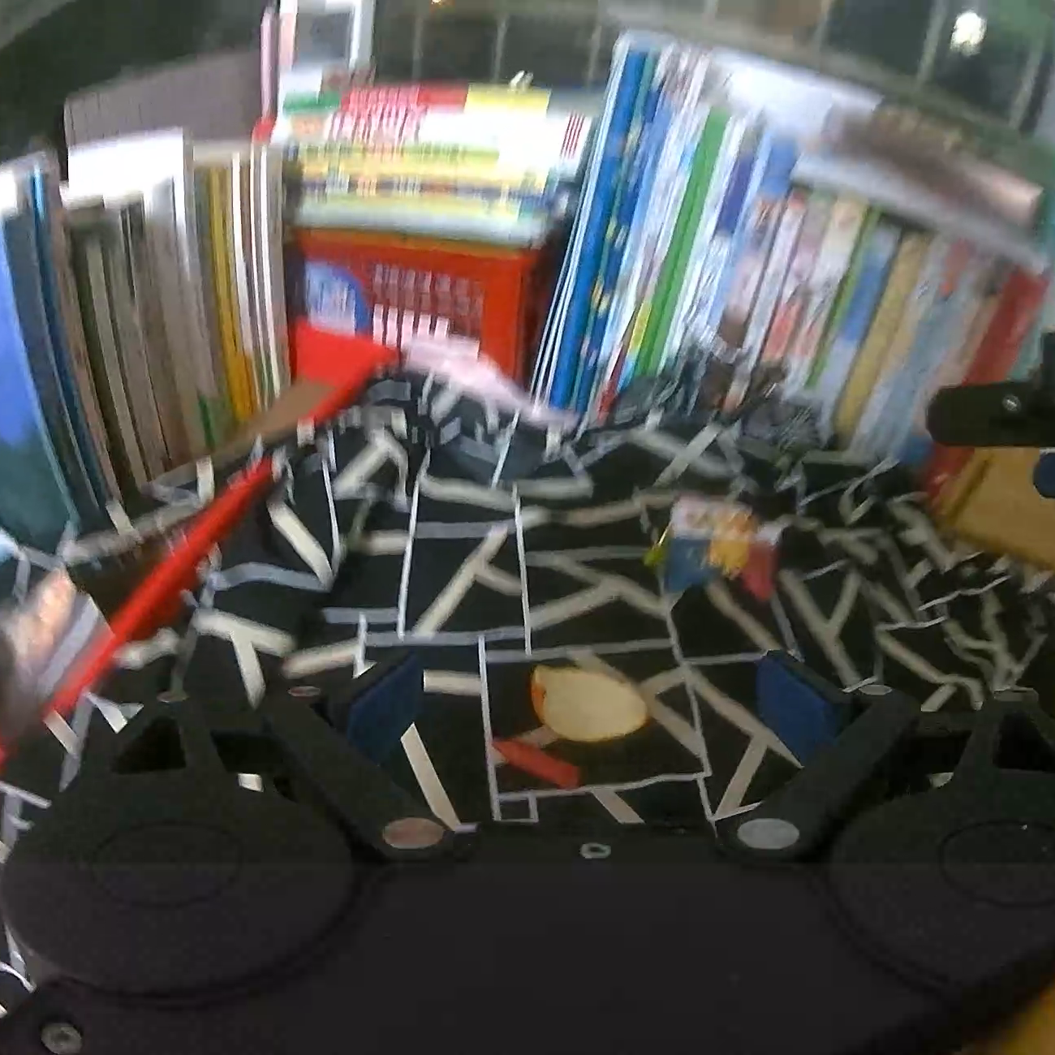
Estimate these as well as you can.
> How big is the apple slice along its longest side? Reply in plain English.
The object referred to as the apple slice is roughly 0.059 m long.
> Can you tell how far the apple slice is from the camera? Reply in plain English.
Along the camera's viewing axis, the apple slice is 0.307 m out.
